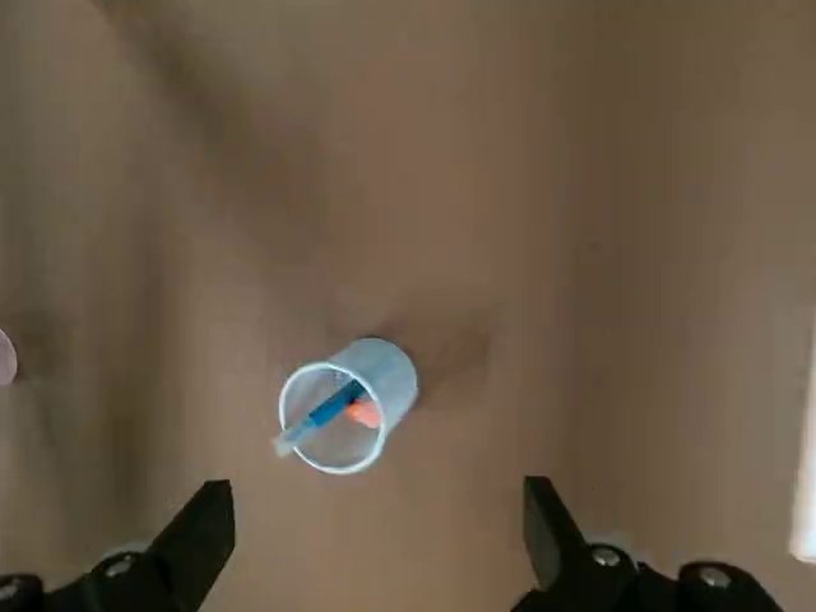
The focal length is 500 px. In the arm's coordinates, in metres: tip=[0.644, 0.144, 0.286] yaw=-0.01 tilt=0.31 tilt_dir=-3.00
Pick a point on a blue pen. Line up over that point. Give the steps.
Blue pen: pixel (321, 413)
Where the gripper would land: (499, 319)
Gap right in the picture ≈ -0.128 m
Gap up in the picture ≈ -0.066 m
Picture right, in the arm's axes = (cos(yaw), sin(yaw)) = (cos(-0.01), sin(-0.01)) = (1.000, -0.010)
Picture up, in the arm's axes = (-sin(yaw), cos(yaw)) = (0.010, 1.000)
Move = gap right * picture right + gap up * picture up = -0.128 * (1.000, -0.010) + (-0.066) * (0.010, 1.000) = (-0.129, -0.065) m
New position = tip + move = (0.644, 0.144) + (-0.129, -0.065) = (0.515, 0.079) m
Length of the move = sqrt((-0.129)^2 + (-0.065)^2) = 0.144 m
Lined up already (within 0.02 m)? 0.144 >= 0.02, so no
